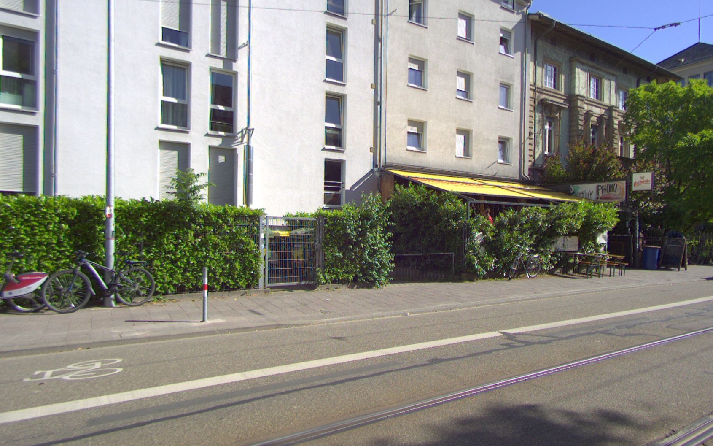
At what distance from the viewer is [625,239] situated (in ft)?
64.4

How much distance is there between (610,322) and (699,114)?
2353 cm

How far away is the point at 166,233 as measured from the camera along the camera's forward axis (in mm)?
8520

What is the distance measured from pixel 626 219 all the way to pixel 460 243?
11.2 m

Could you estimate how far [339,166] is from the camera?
1768 centimetres

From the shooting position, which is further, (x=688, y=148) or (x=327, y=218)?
(x=688, y=148)

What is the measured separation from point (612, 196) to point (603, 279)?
785 centimetres

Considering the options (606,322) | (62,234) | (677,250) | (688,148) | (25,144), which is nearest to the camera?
(606,322)

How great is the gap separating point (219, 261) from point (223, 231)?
0.67 meters

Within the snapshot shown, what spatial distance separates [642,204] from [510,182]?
5.77 m

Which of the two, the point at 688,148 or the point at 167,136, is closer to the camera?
the point at 167,136

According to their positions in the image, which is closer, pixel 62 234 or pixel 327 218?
pixel 62 234

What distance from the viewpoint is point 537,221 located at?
1468 cm

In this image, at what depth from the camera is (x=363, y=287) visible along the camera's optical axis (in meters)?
10.8

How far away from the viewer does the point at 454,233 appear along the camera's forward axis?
13421 millimetres

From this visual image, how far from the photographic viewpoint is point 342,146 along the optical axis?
17.6 meters

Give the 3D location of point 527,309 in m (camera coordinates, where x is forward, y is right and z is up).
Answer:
(8.48, 3.45, -1.67)

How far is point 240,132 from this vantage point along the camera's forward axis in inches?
599

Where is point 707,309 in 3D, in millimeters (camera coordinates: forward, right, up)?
(8466, 6970, -1645)

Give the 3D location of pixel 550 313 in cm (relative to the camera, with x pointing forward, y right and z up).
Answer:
(804, 369, -167)

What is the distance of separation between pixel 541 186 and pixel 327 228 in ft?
46.8

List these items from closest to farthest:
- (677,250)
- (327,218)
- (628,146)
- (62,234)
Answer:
(62,234), (327,218), (677,250), (628,146)

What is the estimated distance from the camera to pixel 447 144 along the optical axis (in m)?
20.9
